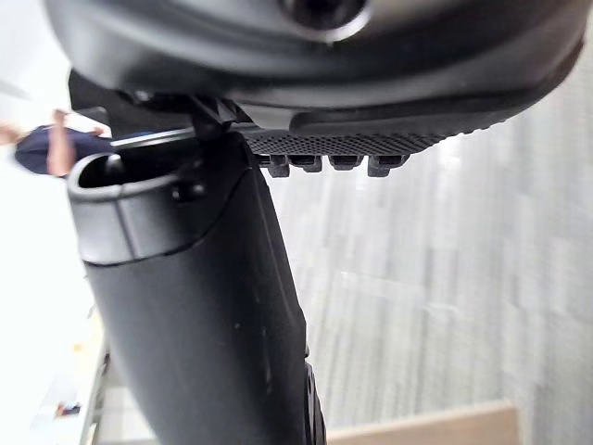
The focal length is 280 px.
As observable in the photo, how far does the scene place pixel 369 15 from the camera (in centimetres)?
3.8

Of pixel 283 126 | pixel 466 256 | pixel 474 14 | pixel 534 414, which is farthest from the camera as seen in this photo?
pixel 466 256

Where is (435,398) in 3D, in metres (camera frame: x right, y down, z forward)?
(0.368, 0.468, 0.766)

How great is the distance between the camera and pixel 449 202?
872mm

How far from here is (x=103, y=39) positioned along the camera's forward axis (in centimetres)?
4.0

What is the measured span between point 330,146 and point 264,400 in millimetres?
69

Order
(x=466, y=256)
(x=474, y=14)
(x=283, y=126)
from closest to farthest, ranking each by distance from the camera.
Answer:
(x=474, y=14)
(x=283, y=126)
(x=466, y=256)

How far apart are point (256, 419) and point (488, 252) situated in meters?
0.853

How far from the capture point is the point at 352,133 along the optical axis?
65mm

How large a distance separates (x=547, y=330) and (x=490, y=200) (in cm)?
34.5

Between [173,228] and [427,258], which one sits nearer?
[173,228]

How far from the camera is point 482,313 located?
0.723 meters

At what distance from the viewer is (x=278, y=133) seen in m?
0.069

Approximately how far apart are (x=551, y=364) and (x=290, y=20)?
0.822m

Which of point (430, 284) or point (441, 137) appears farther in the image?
point (430, 284)

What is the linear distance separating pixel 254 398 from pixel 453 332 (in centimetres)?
86.6

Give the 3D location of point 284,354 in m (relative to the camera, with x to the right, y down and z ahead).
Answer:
(-0.004, 0.032, 0.071)

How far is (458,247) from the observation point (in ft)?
2.672

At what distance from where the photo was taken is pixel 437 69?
0.144 ft

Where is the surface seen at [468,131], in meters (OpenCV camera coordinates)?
(0.039, -0.022, 0.065)

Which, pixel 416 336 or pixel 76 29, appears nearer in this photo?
pixel 76 29

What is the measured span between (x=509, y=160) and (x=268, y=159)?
0.886m

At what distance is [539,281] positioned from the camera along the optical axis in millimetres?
638
